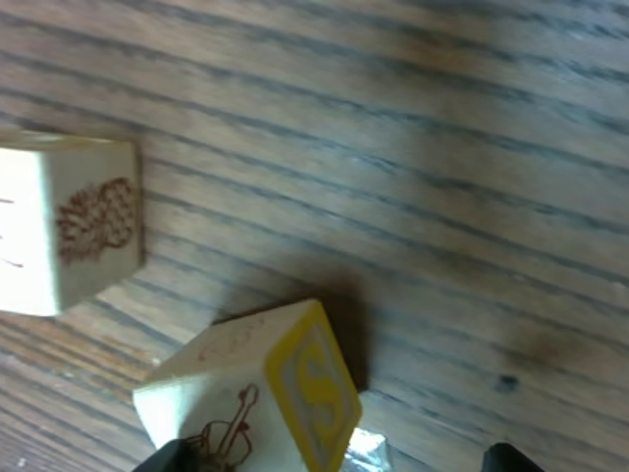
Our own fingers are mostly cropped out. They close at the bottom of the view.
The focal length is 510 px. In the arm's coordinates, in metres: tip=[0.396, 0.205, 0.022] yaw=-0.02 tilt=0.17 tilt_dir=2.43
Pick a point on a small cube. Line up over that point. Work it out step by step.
Small cube: at (19, 199)
Where the gripper would land: (359, 428)
Gap right in the image ≈ -0.059 m
Gap up in the image ≈ 0.049 m
Image right, in the arm's axes = (cos(yaw), sin(yaw)) = (cos(-0.02), sin(-0.02)) = (1.000, -0.020)
Image up, in the arm's axes = (-sin(yaw), cos(yaw)) = (0.020, 1.000)
Move = gap right × image right + gap up × image up = -0.059 × (1.000, -0.020) + 0.049 × (0.020, 1.000) = (-0.058, 0.050) m
Target = tip + move = (0.396, 0.205) + (-0.058, 0.050) = (0.338, 0.255) m
Distance to move = √((-0.058)² + 0.050²) = 0.077 m
Lined up before moving (within 0.02 m)? 0.077 ≥ 0.02, so no
